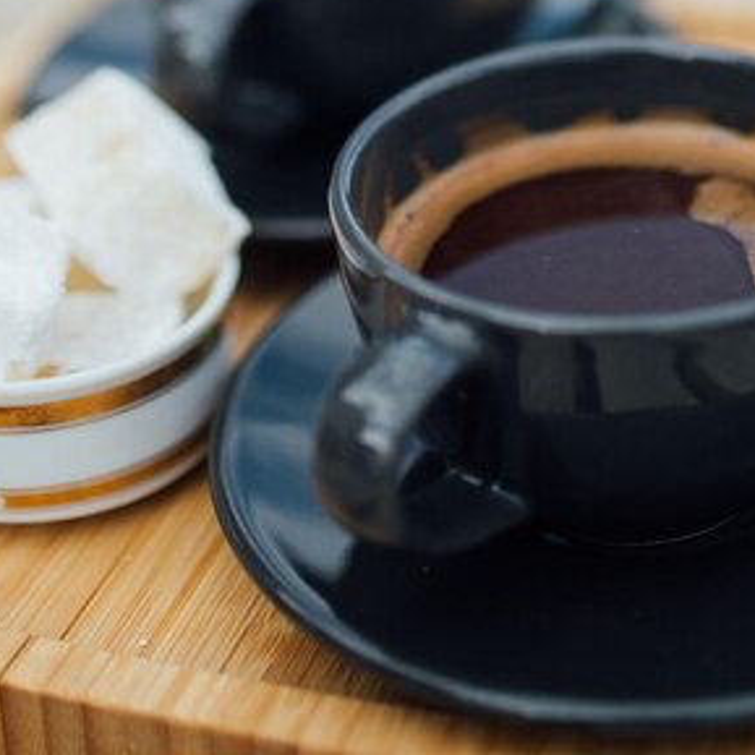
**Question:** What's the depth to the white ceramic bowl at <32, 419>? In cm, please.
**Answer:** It's about 42.4 cm away.

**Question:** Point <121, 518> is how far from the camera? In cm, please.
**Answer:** I'd say 43.9 cm.

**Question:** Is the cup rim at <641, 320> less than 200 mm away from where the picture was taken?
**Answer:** No

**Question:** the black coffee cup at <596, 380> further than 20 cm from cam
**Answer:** Yes

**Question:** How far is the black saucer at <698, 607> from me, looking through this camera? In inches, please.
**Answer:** The depth is 15.2 in.

